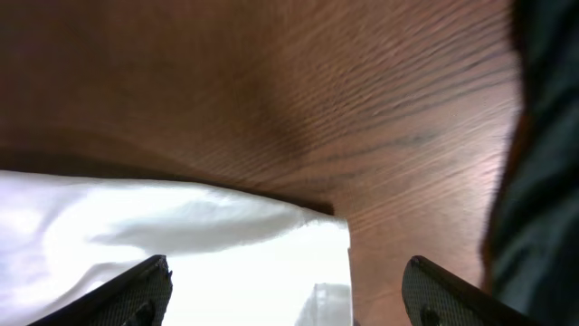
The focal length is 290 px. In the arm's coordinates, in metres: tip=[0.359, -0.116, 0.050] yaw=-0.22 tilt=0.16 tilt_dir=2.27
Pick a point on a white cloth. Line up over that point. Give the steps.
White cloth: at (254, 249)
Going straight down, the gripper lands at: (302, 190)
Gap right in the image ≈ -0.024 m
Gap up in the image ≈ -0.033 m
Image right, in the arm's axes = (cos(yaw), sin(yaw)) = (cos(-0.22), sin(-0.22)) = (0.976, -0.218)
Image up, in the arm's axes = (-sin(yaw), cos(yaw)) = (0.218, 0.976)
Move = gap right × image right + gap up × image up = -0.024 × (0.976, -0.218) + (-0.033) × (0.218, 0.976) = (-0.031, -0.027) m
Goal = tip + move = (0.359, -0.116) + (-0.031, -0.027) = (0.328, -0.143) m
Length of the move = √((-0.031)² + (-0.027)²) = 0.041 m
Lined up before the move (within 0.02 m)? 0.041 ≥ 0.02, so no
